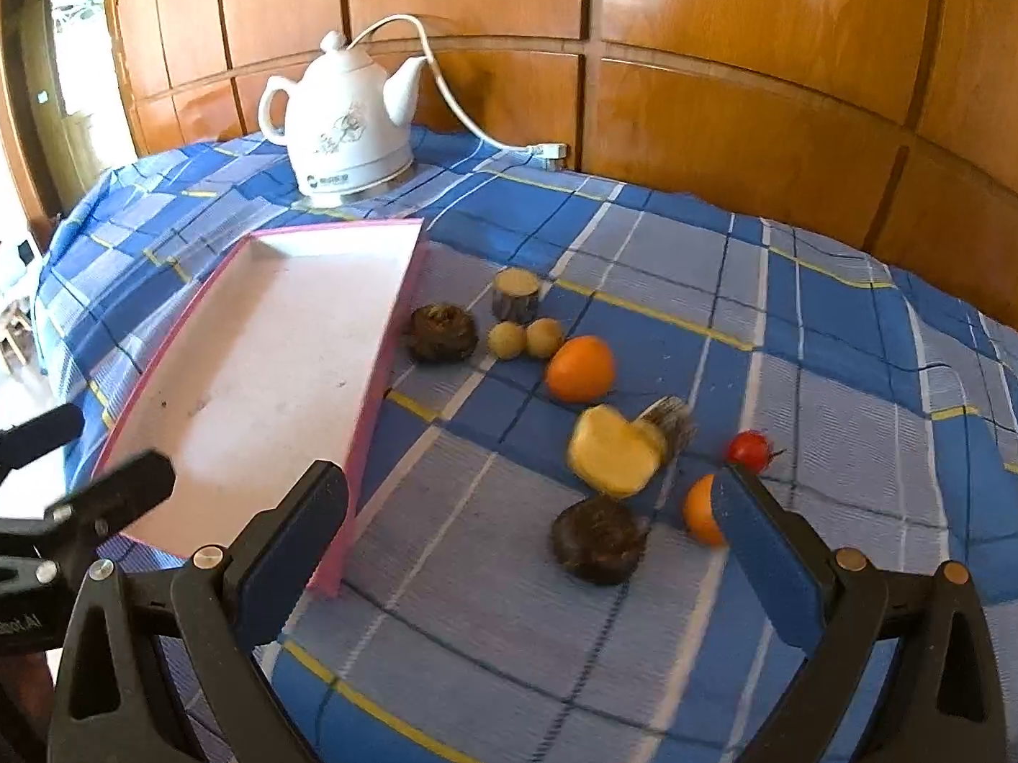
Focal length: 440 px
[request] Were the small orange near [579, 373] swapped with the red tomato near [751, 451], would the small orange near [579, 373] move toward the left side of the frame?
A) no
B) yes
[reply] A)
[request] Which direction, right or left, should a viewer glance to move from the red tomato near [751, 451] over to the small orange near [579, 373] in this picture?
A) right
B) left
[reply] B)
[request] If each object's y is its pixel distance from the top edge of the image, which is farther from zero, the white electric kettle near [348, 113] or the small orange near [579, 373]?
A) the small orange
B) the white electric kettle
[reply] A)
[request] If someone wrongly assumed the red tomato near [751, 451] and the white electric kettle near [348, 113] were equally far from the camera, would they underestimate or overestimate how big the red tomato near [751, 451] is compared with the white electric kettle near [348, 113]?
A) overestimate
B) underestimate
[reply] A)
